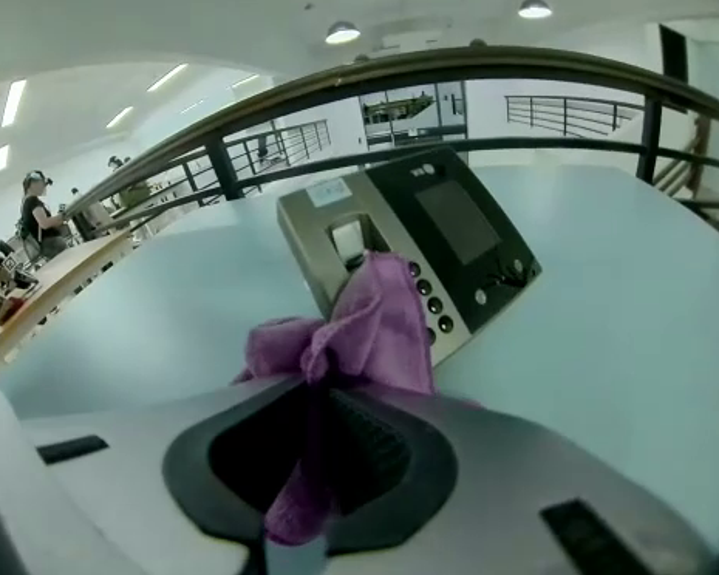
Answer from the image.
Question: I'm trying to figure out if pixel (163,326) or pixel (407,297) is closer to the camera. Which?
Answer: pixel (407,297)

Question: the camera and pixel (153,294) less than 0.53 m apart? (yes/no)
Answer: yes

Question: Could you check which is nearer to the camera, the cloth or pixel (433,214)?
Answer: the cloth

